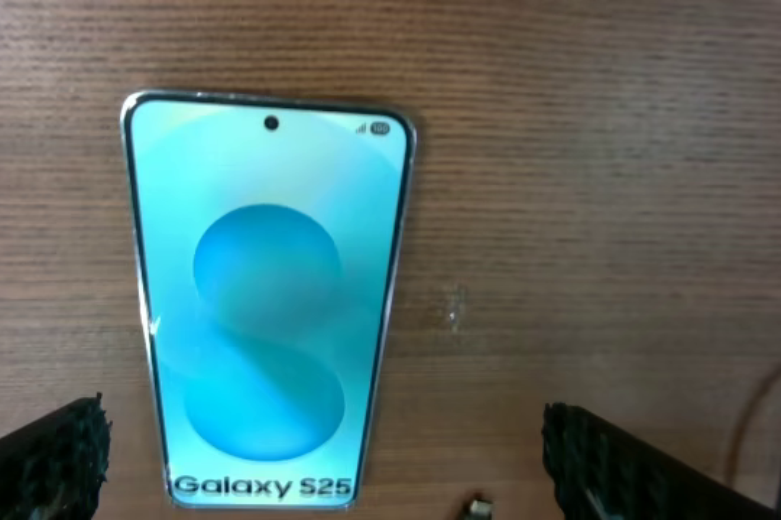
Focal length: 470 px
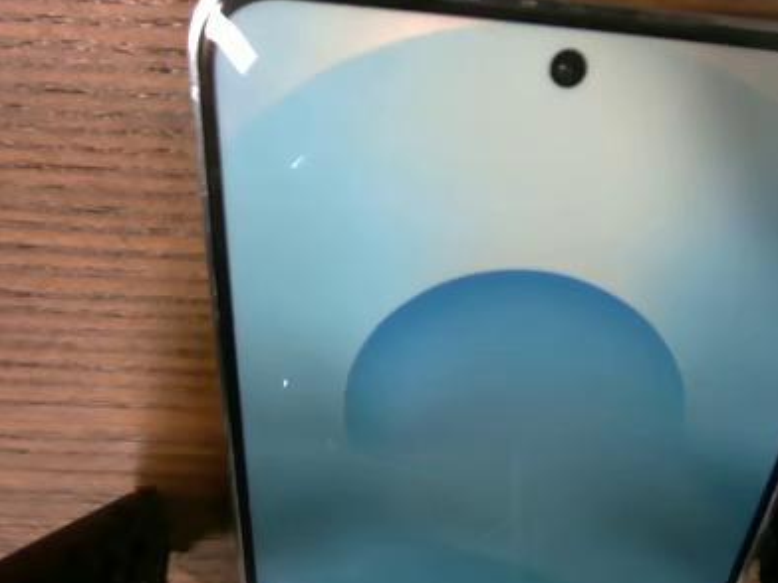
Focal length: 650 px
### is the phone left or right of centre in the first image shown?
left

